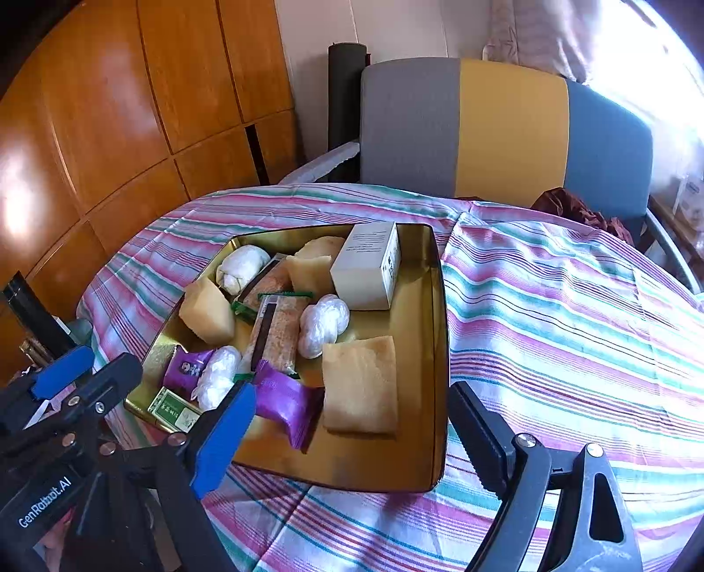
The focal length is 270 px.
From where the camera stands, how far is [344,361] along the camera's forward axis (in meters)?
0.20

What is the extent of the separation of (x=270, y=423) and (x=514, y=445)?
20.0 centimetres

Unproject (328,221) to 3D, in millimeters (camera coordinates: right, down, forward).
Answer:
(-38, -144, 437)

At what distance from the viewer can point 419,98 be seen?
0.69 metres

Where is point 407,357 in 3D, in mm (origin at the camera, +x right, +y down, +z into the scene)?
(52, 46, 241)

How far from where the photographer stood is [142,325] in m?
0.33

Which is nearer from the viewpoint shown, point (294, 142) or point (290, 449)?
point (290, 449)

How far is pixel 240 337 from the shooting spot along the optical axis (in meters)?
0.28

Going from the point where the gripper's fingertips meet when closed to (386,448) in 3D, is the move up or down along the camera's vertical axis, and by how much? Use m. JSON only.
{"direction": "down", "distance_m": 0.072}

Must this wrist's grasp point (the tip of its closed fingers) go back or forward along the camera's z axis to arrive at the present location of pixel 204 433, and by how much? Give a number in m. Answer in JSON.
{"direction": "back", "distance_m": 0.057}

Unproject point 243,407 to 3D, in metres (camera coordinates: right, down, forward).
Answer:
(-0.044, 0.041, 0.100)

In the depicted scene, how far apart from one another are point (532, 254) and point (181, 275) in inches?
21.98

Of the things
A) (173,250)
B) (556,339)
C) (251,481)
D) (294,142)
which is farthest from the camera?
(294,142)

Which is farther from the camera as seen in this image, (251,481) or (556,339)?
(556,339)

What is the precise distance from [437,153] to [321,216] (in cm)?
60.2

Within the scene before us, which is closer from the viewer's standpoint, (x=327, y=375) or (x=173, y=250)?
(x=327, y=375)

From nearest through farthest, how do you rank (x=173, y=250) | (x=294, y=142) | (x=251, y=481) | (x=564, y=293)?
(x=251, y=481), (x=564, y=293), (x=173, y=250), (x=294, y=142)

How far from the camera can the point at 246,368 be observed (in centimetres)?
21.8

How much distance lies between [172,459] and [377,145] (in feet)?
3.44

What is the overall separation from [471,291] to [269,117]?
1.25m

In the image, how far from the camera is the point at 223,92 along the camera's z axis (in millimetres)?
754

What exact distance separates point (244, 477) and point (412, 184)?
975 millimetres

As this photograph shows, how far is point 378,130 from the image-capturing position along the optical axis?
2.736 feet

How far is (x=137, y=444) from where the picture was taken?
19.7cm

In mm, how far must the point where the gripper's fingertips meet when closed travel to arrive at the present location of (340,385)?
59

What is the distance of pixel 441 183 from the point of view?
83.5 centimetres

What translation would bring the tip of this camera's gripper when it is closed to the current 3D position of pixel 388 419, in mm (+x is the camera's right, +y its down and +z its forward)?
(26, 43, 49)
